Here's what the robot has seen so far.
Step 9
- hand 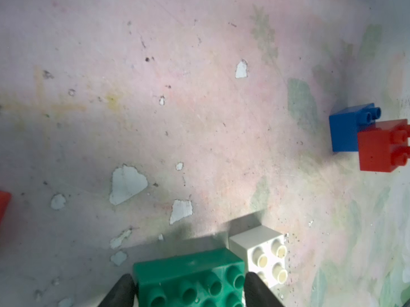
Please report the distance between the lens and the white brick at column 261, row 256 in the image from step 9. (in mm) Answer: 113
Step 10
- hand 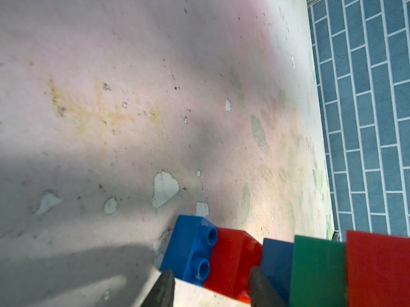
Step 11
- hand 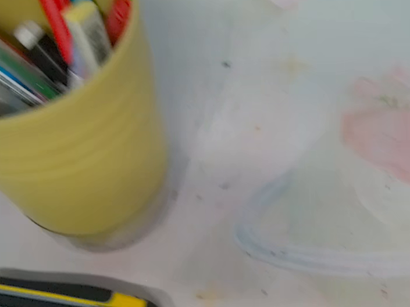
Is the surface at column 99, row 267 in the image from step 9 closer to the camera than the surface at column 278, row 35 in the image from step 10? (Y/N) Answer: Y
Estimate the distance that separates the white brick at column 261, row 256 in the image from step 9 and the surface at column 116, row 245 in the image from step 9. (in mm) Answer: 83
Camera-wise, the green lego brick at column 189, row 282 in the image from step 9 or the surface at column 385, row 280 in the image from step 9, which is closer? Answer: green lego brick at column 189, row 282 in the image from step 9
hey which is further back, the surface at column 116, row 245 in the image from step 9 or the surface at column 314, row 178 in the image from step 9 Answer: surface at column 314, row 178 in the image from step 9
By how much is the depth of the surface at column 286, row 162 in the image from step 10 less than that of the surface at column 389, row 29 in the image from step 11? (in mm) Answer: 133
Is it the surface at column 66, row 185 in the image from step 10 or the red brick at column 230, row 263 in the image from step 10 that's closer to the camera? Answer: surface at column 66, row 185 in the image from step 10
